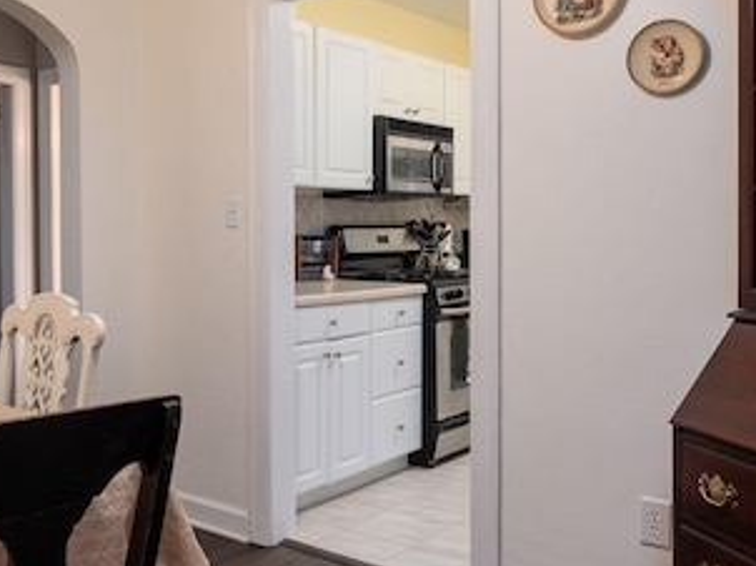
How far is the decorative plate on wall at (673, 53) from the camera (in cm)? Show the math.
Opposite edges: (625, 58), (709, 58)
Actual size ≈ 22.7 cm
Size in the image = 709 - 625 = 84 px
Focal length ≈ 830 px
Distance from the camera = focal length × actual size / size in the image = 830 × 22.7 / 84 = 224.3 cm
